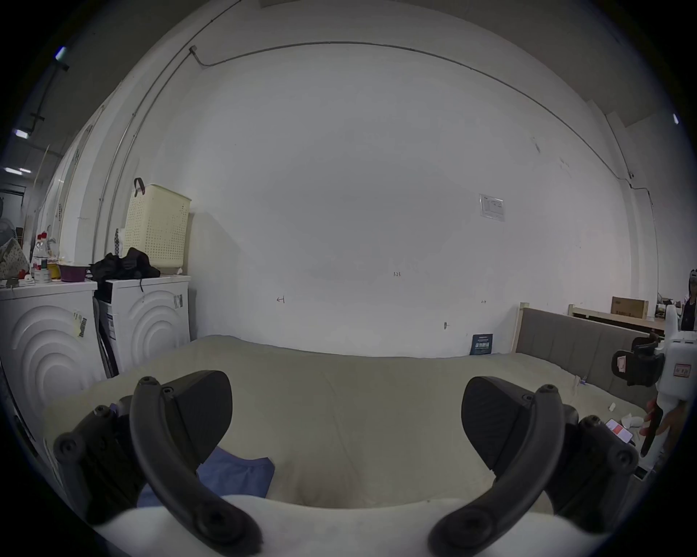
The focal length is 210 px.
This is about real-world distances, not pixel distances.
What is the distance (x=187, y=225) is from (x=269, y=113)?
3.249 feet

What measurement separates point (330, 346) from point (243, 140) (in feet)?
4.89

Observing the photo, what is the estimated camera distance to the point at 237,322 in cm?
114.2

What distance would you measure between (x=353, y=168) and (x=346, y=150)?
0.14 meters

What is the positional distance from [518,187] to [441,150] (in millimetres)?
705

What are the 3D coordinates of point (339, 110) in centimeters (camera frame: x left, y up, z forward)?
(6.3, 116.1, 109.9)

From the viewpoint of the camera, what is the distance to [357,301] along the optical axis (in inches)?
44.99

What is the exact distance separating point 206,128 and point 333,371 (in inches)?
76.97

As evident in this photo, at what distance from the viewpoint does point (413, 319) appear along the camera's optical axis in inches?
45.23

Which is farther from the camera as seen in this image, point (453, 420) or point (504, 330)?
point (504, 330)

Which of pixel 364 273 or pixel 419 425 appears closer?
pixel 419 425

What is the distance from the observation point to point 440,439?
1.396 ft

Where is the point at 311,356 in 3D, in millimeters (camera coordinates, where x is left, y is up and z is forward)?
(196, -408, 1028)

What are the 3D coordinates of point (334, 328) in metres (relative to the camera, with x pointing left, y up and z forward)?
(0.081, -0.280, 1.144)

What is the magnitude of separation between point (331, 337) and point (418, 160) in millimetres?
1213

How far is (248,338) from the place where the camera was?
1.14 meters

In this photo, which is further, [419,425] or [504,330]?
[504,330]

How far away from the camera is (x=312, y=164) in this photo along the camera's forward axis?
1.11 m

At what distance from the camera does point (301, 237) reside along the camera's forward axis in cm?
113.2

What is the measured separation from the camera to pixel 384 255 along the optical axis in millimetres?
1138

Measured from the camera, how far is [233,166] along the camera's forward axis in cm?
110.8
